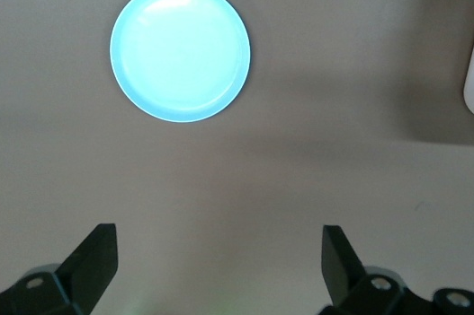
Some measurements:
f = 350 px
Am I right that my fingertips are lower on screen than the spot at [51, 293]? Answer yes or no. no
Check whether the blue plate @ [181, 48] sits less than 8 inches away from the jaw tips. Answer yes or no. no
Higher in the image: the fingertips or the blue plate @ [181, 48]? the blue plate @ [181, 48]
